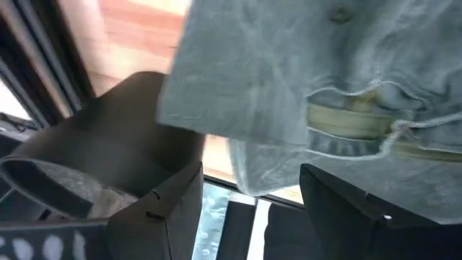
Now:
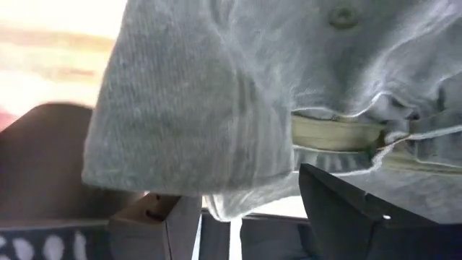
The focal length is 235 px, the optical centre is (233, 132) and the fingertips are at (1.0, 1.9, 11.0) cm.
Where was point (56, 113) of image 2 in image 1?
[145, 78]
